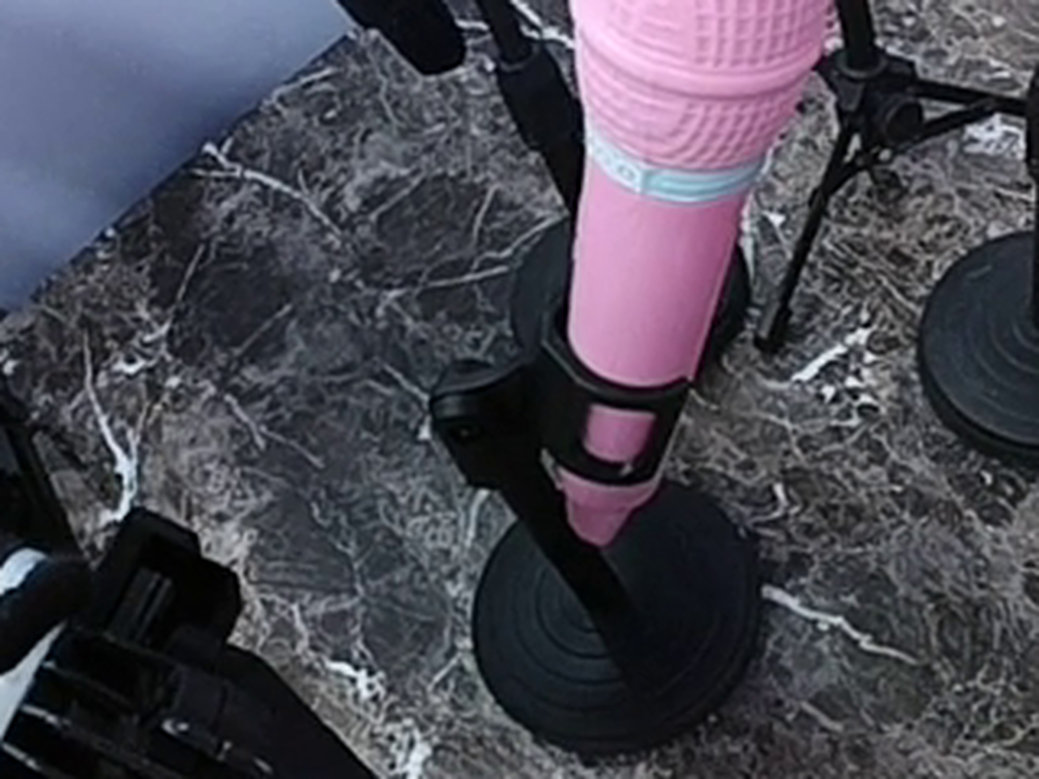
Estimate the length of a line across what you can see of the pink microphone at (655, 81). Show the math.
Actual span ≈ 3.7 cm
Endpoints: (579, 65), (792, 111)
Span in pixels = √((792 - 579)² + (111 - 65)²) = 218 px
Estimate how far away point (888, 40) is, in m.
0.549
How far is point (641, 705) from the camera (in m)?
0.379
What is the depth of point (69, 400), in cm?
60.0
